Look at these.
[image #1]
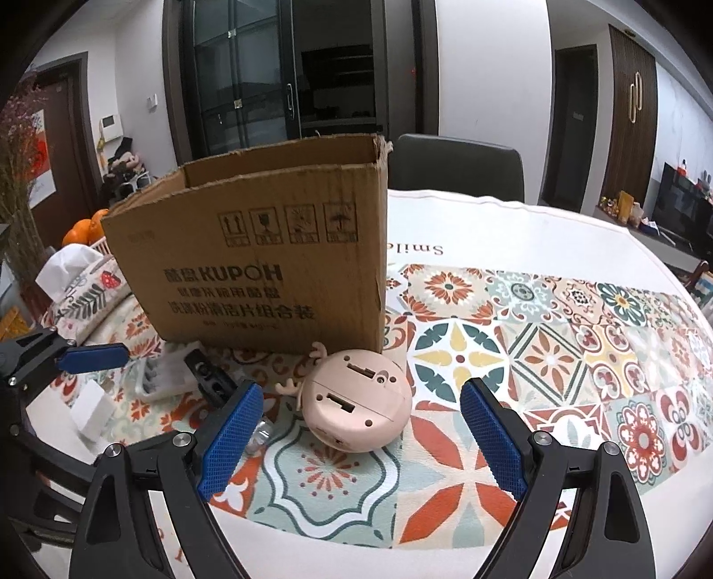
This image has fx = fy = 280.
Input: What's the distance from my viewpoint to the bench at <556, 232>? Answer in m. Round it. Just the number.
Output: 0.40
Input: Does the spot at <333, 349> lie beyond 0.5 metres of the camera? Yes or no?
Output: No
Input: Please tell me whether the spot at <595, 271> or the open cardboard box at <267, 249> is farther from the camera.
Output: spot at <595, 271>
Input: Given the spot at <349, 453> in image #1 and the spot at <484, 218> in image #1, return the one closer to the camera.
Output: spot at <349, 453> in image #1
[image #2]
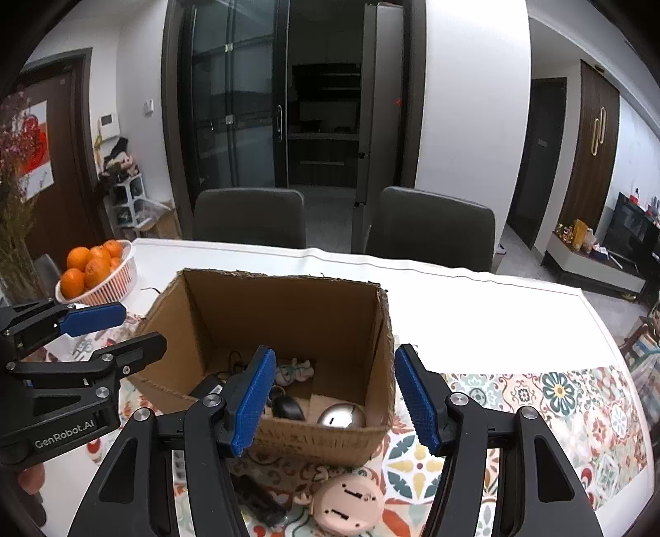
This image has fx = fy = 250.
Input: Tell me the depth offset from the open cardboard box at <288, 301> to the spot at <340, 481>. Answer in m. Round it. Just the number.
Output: -0.08
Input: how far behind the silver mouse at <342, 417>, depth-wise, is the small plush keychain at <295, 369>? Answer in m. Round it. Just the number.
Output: 0.06
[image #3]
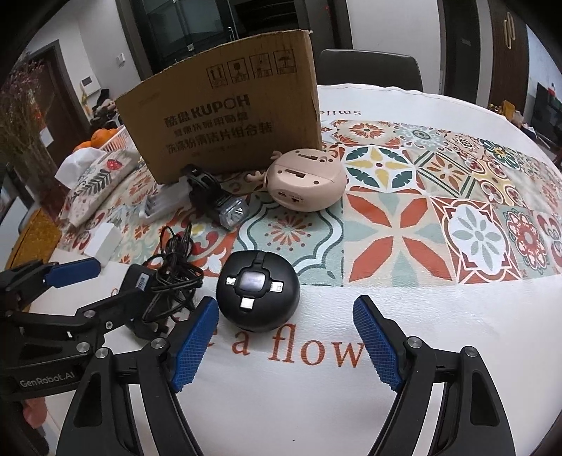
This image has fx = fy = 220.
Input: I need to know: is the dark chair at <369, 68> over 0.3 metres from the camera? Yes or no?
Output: Yes
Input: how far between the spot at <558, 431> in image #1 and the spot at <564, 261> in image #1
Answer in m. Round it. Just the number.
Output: 0.28
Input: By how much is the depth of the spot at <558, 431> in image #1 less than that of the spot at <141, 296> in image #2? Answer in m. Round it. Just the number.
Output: 0.29
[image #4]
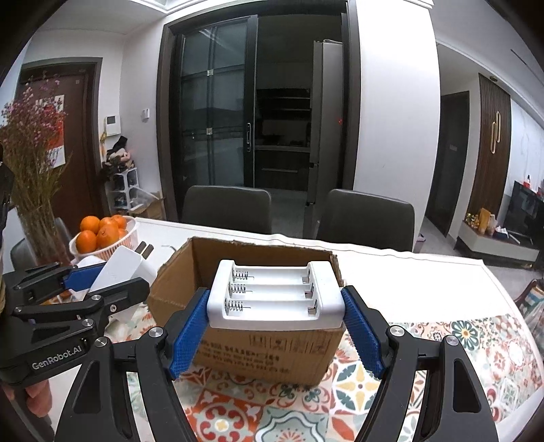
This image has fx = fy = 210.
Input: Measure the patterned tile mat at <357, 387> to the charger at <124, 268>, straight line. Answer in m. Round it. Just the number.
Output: 0.33
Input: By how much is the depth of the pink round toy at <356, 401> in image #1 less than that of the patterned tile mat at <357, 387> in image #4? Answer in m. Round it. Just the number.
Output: 0.08
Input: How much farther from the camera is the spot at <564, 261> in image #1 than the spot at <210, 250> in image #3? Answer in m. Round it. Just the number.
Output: 0.14
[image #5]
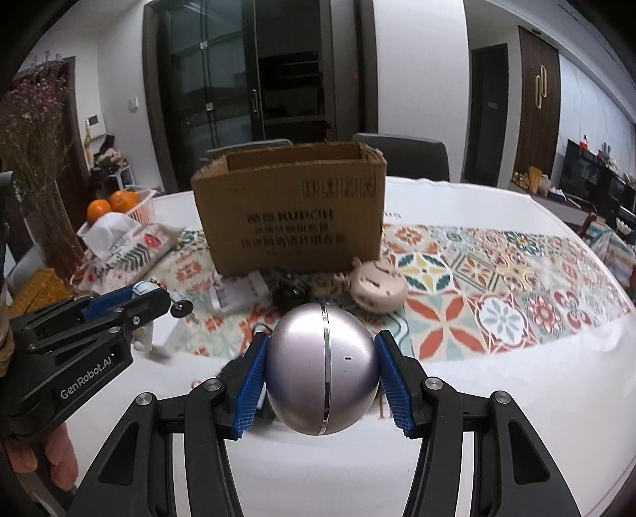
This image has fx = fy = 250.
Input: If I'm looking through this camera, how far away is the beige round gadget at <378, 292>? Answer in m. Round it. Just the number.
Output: 0.26
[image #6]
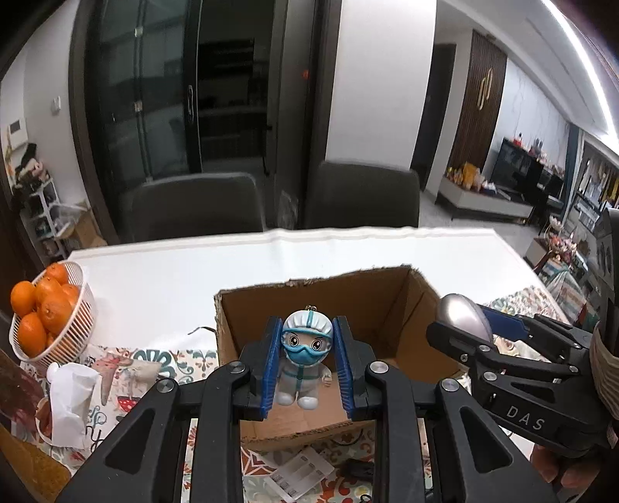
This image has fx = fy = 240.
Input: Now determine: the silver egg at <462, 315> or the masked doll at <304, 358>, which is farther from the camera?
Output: silver egg
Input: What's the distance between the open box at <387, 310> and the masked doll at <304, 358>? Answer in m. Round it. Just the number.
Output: 0.24
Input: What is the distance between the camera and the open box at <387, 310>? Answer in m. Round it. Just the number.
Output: 0.31
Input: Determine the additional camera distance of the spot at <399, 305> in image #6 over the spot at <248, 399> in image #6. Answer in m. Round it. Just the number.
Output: 0.24
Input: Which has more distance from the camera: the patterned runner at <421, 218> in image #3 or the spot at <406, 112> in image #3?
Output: spot at <406, 112> in image #3
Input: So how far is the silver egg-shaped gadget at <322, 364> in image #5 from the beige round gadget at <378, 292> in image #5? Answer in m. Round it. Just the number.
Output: 0.17
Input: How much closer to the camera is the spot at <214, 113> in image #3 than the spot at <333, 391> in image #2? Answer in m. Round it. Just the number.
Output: 0.12
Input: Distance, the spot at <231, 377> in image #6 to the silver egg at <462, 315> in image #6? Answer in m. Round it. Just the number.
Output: 0.14
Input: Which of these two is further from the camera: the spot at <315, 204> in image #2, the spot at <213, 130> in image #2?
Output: spot at <315, 204> in image #2
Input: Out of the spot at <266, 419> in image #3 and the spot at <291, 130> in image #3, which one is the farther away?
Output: spot at <291, 130> in image #3
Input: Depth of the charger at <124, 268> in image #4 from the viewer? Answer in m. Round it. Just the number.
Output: 0.13
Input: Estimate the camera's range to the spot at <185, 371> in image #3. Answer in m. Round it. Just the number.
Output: 0.07
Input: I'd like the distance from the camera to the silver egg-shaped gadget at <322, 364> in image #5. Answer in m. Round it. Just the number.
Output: 0.09
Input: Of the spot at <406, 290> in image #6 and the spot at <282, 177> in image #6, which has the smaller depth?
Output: spot at <406, 290> in image #6
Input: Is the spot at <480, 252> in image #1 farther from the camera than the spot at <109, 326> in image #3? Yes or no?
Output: Yes
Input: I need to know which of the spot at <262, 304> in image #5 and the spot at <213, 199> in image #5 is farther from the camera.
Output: spot at <262, 304> in image #5
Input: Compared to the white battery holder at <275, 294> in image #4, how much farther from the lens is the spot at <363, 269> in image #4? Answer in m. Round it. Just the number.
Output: 0.38
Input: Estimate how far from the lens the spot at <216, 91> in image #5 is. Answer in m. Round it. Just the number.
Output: 1.18
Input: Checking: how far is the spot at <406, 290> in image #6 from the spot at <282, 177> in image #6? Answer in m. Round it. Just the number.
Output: 1.42
